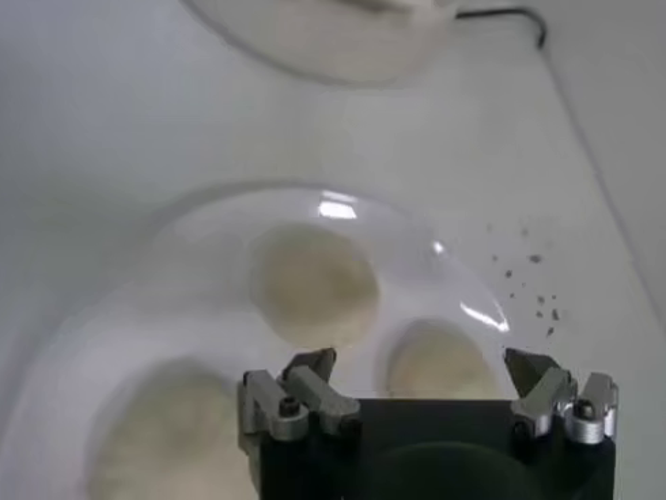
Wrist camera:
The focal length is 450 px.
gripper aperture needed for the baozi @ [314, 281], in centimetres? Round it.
9
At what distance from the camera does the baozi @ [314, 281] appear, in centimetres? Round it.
31
